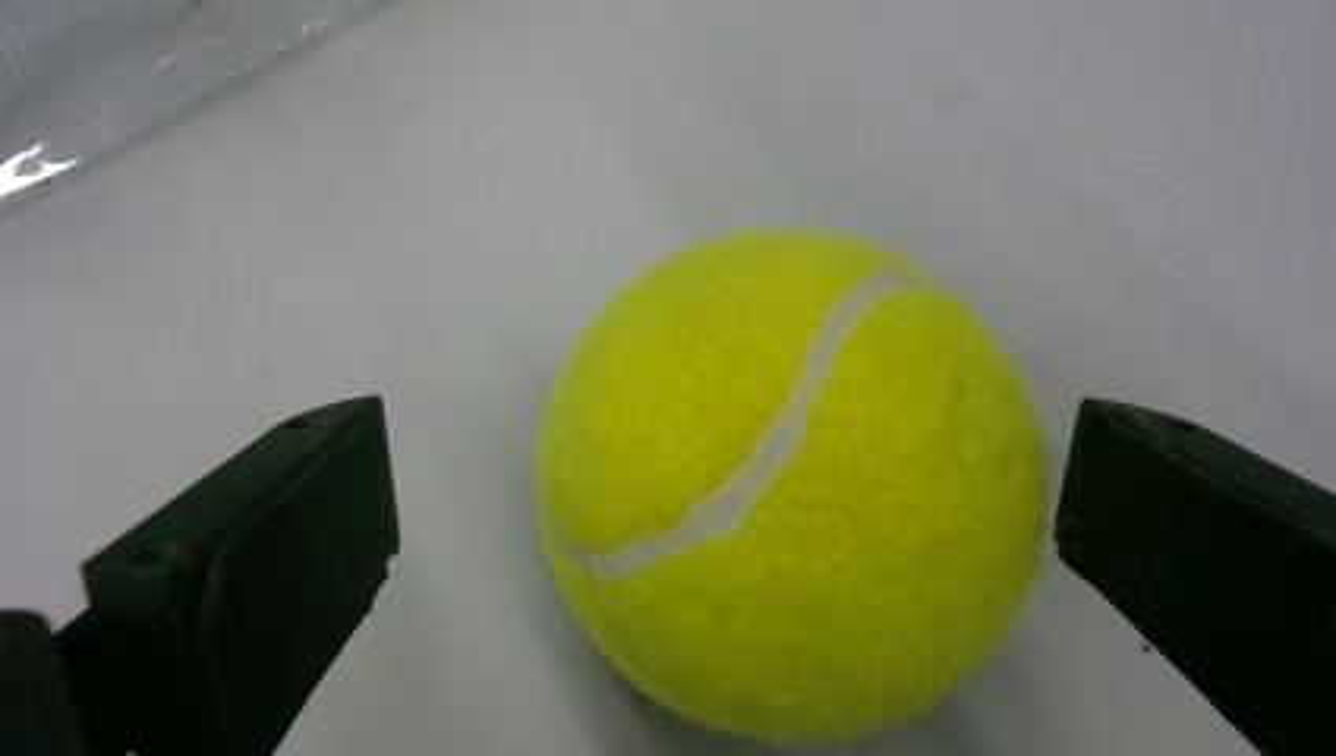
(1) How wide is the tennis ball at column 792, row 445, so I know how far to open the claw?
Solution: 5.8 cm
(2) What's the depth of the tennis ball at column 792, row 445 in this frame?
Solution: 6.6 cm
